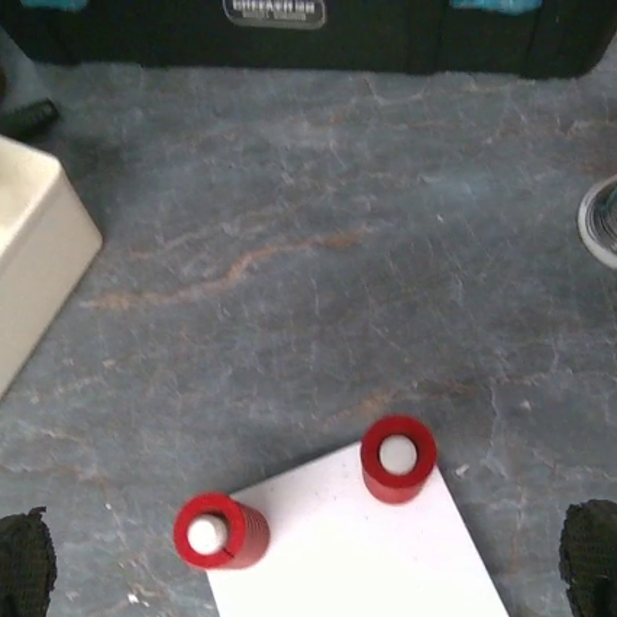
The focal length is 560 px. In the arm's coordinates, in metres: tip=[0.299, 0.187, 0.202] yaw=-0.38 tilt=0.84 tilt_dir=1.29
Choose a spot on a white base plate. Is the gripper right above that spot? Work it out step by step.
White base plate: at (368, 600)
Spot straight below the gripper: (338, 553)
Error right in the image ≈ 0.012 m
Error up in the image ≈ -0.020 m
Image right, in the arm's axes = (cos(yaw), sin(yaw)) = (cos(-0.38), sin(-0.38)) = (0.929, -0.371)
Image up, in the arm's axes = (-sin(yaw), cos(yaw)) = (0.371, 0.929)
Move = error right × image right + error up × image up = 0.012 × (0.929, -0.371) + (-0.020) × (0.371, 0.929) = (0.004, -0.023) m
Target = tip + move = (0.299, 0.187) + (0.004, -0.023) = (0.303, 0.164) m
Distance to move = √(0.004² + (-0.023)²) = 0.023 m
Lined up (within 0.02 m)? 0.023 ≥ 0.02, so no
